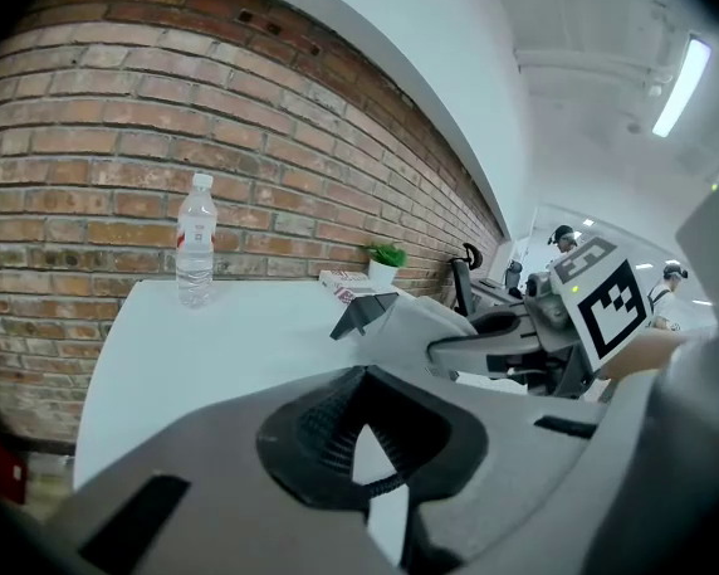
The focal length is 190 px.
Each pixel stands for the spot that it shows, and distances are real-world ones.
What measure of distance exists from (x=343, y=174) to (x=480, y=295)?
5.134 ft

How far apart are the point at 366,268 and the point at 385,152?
0.423m

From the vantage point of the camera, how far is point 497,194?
1064 millimetres

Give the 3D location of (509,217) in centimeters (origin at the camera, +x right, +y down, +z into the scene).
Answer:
(156.2, -71.0, 158.8)

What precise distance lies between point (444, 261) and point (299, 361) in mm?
1161

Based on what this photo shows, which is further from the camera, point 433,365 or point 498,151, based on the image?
point 498,151

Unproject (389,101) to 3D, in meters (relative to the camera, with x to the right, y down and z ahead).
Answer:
(0.097, -0.611, 0.460)

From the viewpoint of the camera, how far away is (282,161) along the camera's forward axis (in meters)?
0.380

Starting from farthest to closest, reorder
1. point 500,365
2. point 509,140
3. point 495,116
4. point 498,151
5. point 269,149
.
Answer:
point 509,140 → point 498,151 → point 495,116 → point 269,149 → point 500,365

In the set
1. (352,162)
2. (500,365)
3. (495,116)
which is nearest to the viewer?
(500,365)

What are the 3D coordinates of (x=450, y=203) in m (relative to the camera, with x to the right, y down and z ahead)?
(0.518, -0.473, 0.955)

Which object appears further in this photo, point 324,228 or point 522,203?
point 522,203

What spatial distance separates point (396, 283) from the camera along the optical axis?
2.993 feet

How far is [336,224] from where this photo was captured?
0.557 m

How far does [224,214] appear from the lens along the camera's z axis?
353 millimetres

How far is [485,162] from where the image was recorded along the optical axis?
773 mm

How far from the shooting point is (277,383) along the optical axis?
22.3 centimetres

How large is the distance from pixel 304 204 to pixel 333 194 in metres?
0.095

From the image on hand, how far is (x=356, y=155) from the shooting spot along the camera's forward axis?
0.493 m

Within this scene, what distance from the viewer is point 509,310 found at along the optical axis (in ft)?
0.556

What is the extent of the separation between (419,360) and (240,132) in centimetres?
52.8

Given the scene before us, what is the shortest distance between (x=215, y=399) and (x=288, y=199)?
17.25 inches

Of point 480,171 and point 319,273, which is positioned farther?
point 480,171
